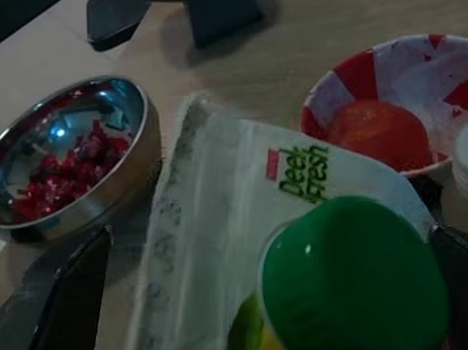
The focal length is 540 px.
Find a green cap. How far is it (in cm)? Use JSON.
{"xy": [352, 288], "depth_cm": 8.2}
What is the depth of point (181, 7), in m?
0.687
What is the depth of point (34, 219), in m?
0.455
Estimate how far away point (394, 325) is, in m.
0.081
